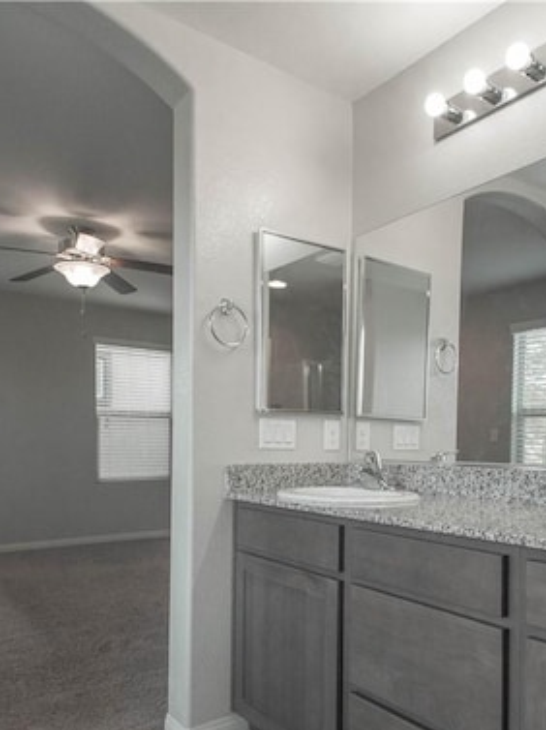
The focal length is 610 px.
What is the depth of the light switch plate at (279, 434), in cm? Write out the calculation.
Edge pixels: (257, 434), (297, 434)
Actual size ≈ 14.7 cm
Size in pixels = 297 - 257 = 40 px
Depth = focal length × actual size / size in pixels = 610 × 14.7 / 40 = 224.2 cm
